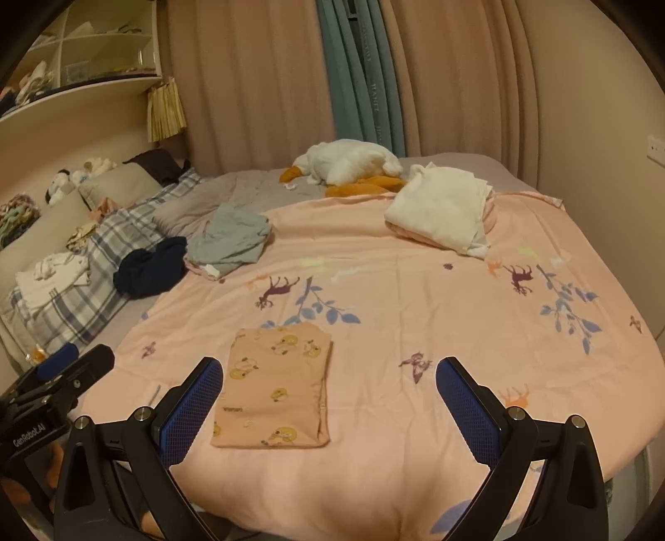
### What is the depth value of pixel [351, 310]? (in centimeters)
50.1

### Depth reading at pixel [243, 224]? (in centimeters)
77.1

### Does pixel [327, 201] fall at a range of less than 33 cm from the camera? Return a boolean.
false

